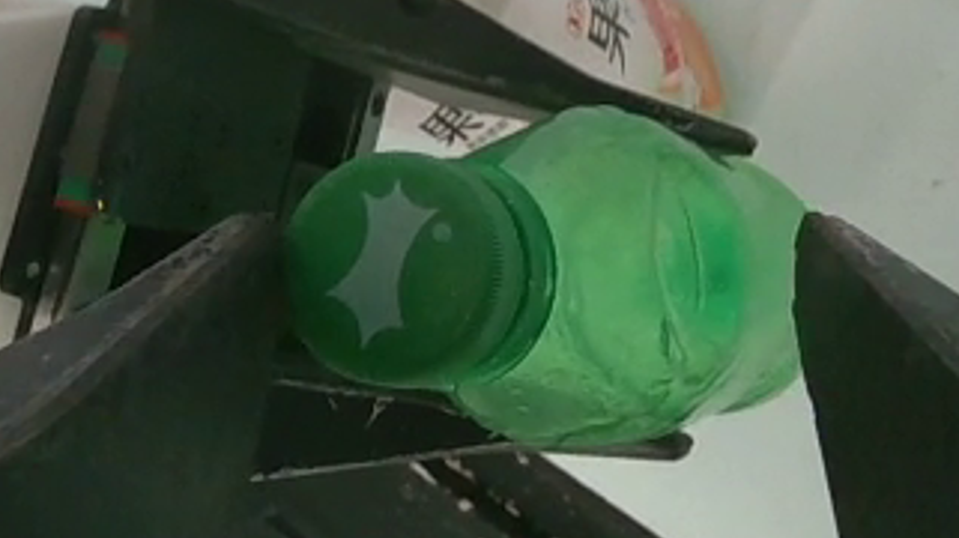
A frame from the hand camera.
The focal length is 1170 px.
[request] After swapping the positions of the bottle at (584, 276) and the green cap at (419, 255) in an editor, which side of the bottle at (584, 276) is the green cap at (419, 255) on, left or right? Return JSON.
[reply] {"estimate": "right"}
[request] After img = np.flipud(img), which side of the green cap at (419, 255) is the bottle at (584, 276) on, left or right? Return JSON.
[reply] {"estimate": "right"}
